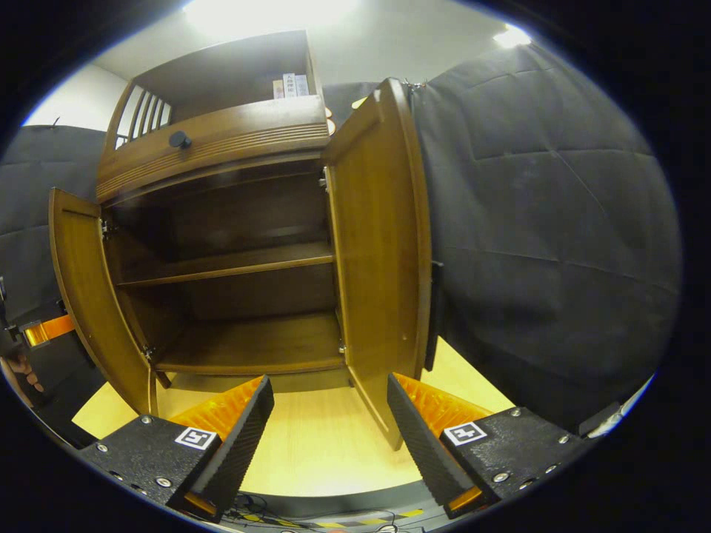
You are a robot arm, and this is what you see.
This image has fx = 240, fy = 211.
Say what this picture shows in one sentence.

A gripper's two jaws face a brown wooden cabinet with its doors open and empty shelves inside.

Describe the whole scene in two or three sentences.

A brown wooden cabinet stands on a light wood-coloured surface, with both doors swung open to show empty shelves, and a drawer with a dark knob above them. Dark sheets hang around it, and bright lights shine from the ceiling. Black and orange gripper jaws reach in from the bottom of this fisheye view, and part of a hand and another orange-tipped device can be seen at the left.

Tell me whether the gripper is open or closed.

The gripper is open.

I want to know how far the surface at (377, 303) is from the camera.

0.278 meters

